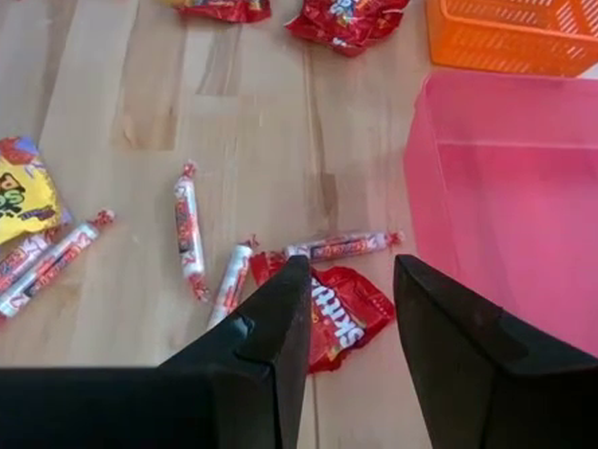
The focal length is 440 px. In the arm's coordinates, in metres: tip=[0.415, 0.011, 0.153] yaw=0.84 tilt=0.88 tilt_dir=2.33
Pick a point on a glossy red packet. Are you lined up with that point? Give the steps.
Glossy red packet: at (352, 308)
Where the gripper would land if it went straight down: (313, 374)
Offset right in the image ≈ 0.020 m
Offset up in the image ≈ 0.033 m
Image right, in the arm's axes = (cos(yaw), sin(yaw)) = (cos(0.84), sin(0.84)) = (0.667, 0.745)
Image up, in the arm's axes = (-sin(yaw), cos(yaw)) = (-0.745, 0.667)
Move = offset right * image right + offset up * image up = 0.020 * (0.667, 0.745) + 0.033 * (-0.745, 0.667) = (-0.011, 0.037) m
New position = tip + move = (0.415, 0.011) + (-0.011, 0.037) = (0.404, 0.048) m
Distance to move = sqrt((-0.011)^2 + 0.037^2) = 0.039 m
Lined up (within 0.02 m)? 0.039 >= 0.02, so no
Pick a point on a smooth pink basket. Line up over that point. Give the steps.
Smooth pink basket: at (579, 175)
Where the gripper would land if it went straight down: (313, 374)
Offset right in the image ≈ 0.204 m
Offset up in the image ≈ 0.148 m
Image right, in the arm's axes = (cos(yaw), sin(yaw)) = (cos(0.84), sin(0.84)) = (0.667, 0.745)
Image up, in the arm's axes = (-sin(yaw), cos(yaw)) = (-0.745, 0.667)
Move = offset right * image right + offset up * image up = 0.204 * (0.667, 0.745) + 0.148 * (-0.745, 0.667) = (0.026, 0.251) m
New position = tip + move = (0.415, 0.011) + (0.026, 0.251) = (0.441, 0.262) m
Distance to move = sqrt(0.026^2 + 0.251^2) = 0.252 m
Lined up to begin with (within 0.02 m)? 0.252 >= 0.02, so no
